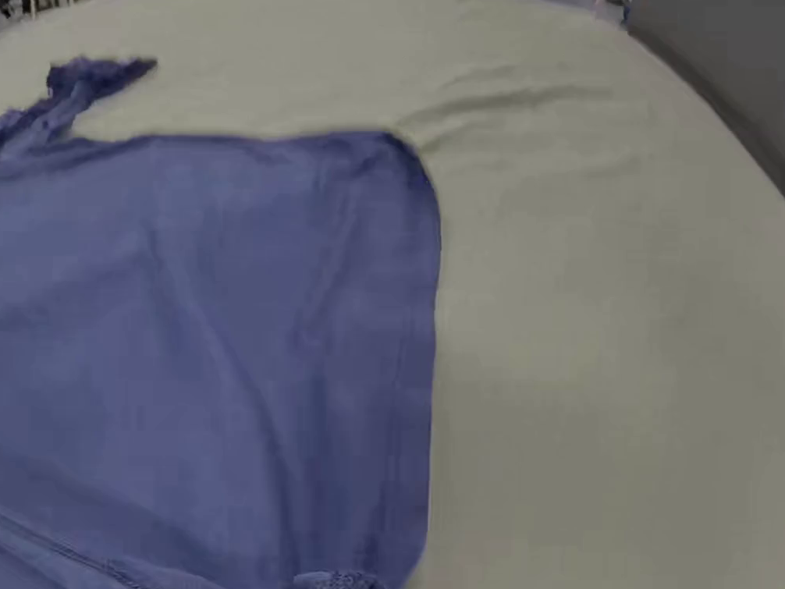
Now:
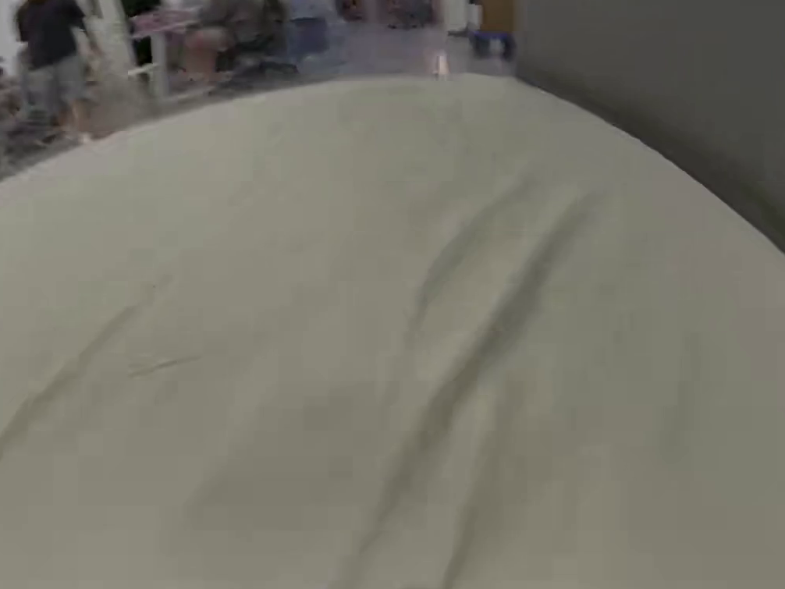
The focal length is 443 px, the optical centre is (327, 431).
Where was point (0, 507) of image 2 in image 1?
[151, 102]
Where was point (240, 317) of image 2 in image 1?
[340, 57]
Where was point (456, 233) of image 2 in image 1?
[499, 64]
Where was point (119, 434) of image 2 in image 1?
[247, 82]
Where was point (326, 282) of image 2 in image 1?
[401, 57]
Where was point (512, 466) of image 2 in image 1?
[478, 134]
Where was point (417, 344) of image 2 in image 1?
[445, 88]
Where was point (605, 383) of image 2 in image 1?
[560, 136]
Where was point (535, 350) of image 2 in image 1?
[520, 112]
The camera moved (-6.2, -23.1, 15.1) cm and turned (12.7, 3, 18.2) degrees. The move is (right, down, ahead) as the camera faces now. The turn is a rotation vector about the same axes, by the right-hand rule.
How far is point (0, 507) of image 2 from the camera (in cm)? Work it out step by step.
Same point in image 1: (151, 102)
Lens distortion: too large to triangulate
Estimated depth ≈ 24.6 cm
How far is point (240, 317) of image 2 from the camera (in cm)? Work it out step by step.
Same point in image 1: (340, 57)
Lens distortion: too large to triangulate
Estimated depth ≈ 32.7 cm
